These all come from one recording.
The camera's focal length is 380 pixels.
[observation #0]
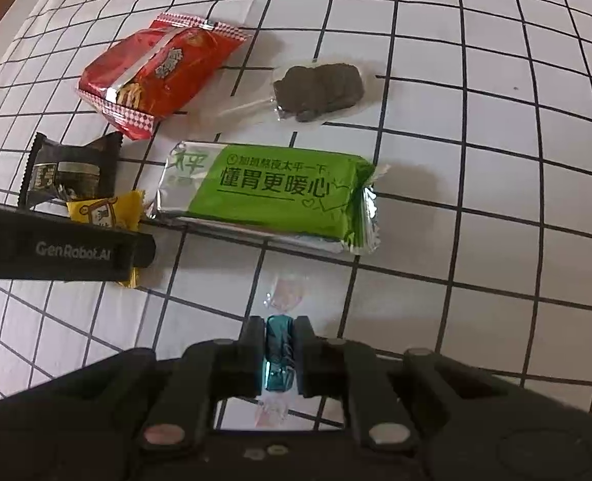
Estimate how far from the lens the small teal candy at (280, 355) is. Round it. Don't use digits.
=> eleven centimetres
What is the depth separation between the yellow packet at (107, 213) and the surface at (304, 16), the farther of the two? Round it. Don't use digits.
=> four centimetres
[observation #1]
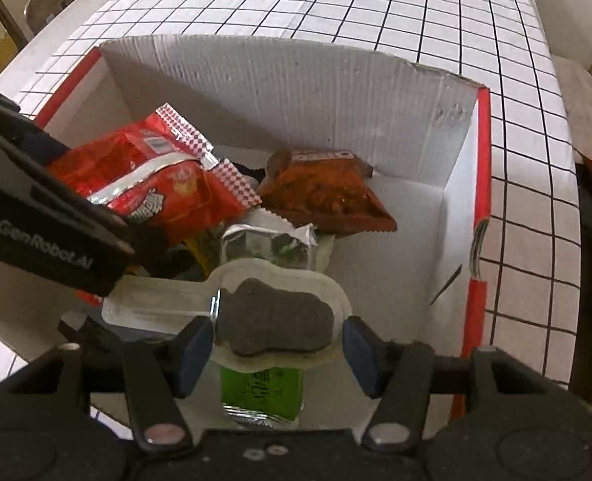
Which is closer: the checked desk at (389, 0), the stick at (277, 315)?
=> the stick
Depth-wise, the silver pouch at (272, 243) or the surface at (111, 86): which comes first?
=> the silver pouch at (272, 243)
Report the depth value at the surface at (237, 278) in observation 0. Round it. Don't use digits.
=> twenty centimetres
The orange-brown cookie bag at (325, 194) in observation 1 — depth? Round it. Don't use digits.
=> twenty-two centimetres
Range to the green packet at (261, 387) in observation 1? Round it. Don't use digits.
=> sixteen centimetres
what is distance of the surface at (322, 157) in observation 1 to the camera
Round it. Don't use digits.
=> twenty-two centimetres
